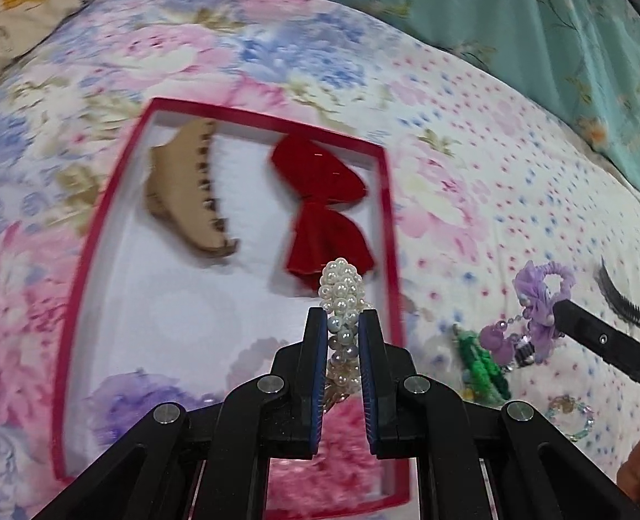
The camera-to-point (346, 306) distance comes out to 12.9cm.
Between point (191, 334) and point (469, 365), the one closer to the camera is point (191, 334).
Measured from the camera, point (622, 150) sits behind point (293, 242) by 27.2cm.
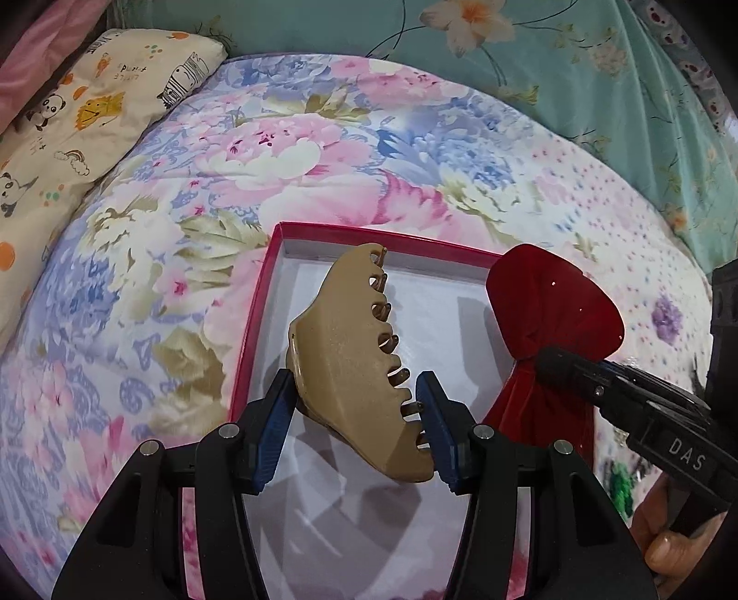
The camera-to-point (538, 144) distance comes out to 25.5cm.
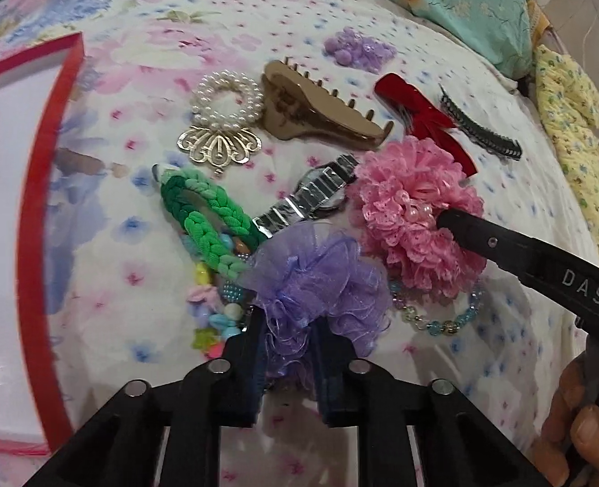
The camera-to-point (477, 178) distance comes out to 21.0cm.
